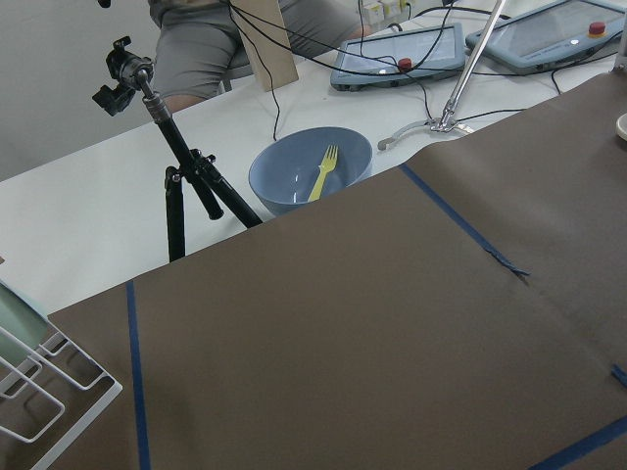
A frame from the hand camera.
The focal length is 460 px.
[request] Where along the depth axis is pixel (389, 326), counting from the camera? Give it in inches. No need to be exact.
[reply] approx. 17 in
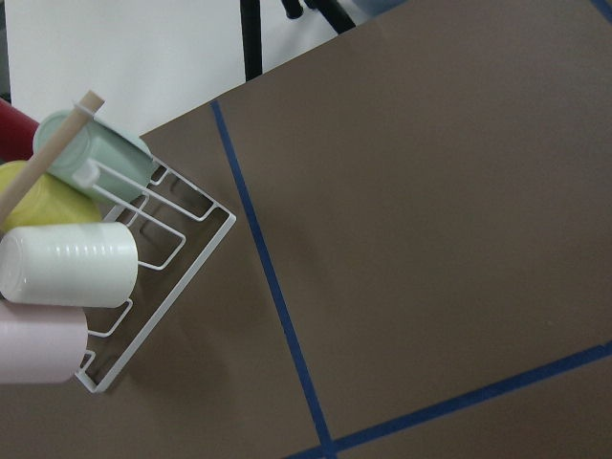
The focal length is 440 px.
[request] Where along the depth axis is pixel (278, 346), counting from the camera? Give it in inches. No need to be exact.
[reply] approx. 16 in
